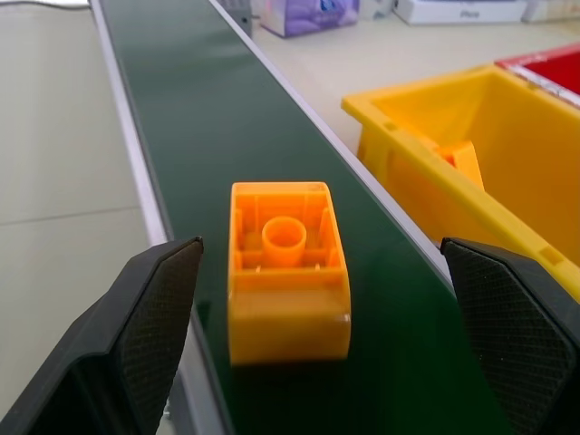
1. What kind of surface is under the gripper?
It is a long, dark green strip with pale edges that looks like a conveyor belt.
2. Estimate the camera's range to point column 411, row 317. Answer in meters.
0.108 m
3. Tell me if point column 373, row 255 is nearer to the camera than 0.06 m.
No
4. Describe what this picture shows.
An orange toy block sits on a dark green belt between two open black gripper fingers, with a yellow bin and a red bin off to the right.
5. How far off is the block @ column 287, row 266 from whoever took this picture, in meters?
0.102 m
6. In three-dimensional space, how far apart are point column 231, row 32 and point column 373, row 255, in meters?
0.209 m
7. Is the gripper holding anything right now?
No, its two black fingers are open and not holding anything.
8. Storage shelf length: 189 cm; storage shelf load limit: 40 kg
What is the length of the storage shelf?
189 cm
